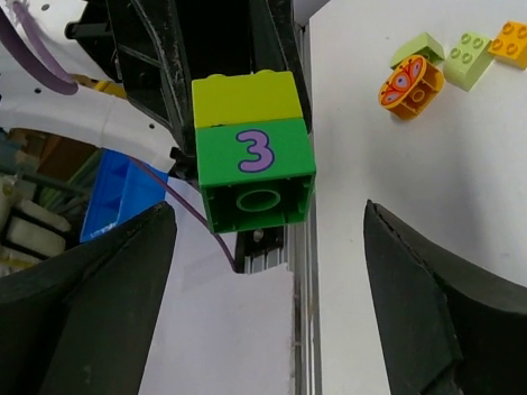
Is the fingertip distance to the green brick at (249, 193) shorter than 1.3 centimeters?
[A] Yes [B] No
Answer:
B
